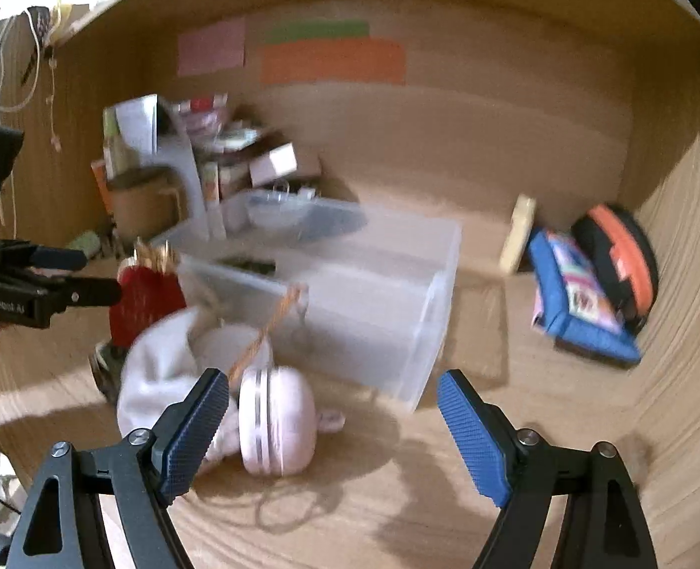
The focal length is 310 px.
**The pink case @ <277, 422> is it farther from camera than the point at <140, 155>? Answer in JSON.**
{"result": false}

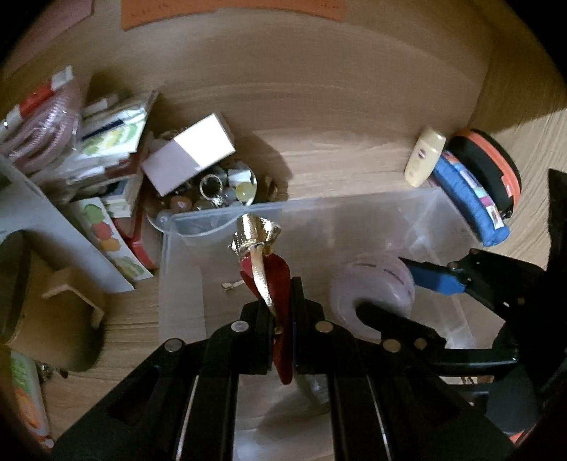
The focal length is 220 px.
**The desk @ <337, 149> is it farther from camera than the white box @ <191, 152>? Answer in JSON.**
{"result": true}

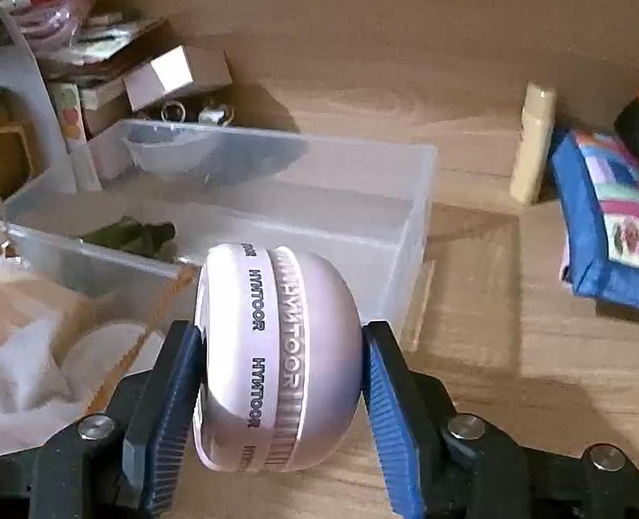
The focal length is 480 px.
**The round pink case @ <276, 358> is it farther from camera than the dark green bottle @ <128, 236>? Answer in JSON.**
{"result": false}

